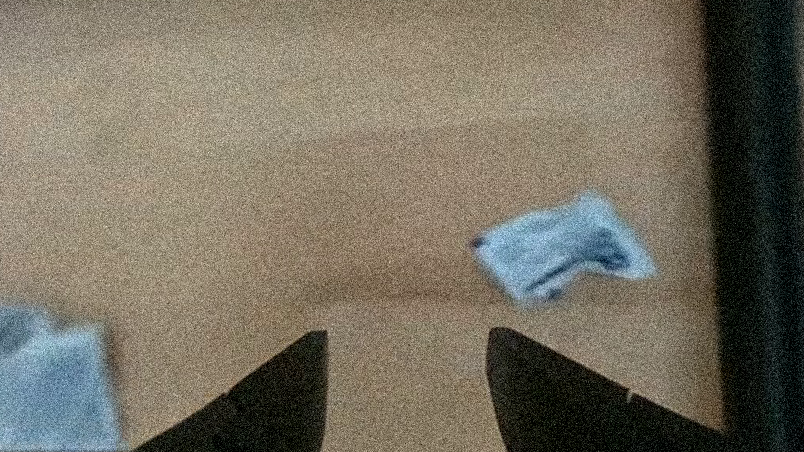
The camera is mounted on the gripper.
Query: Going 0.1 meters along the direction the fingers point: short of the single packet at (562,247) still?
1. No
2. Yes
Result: 1
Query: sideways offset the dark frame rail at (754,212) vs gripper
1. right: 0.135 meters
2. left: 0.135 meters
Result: 1
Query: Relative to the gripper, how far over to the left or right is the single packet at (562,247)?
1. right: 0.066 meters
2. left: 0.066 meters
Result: 1
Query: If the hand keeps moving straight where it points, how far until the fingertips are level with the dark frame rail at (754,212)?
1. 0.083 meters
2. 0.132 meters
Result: 1
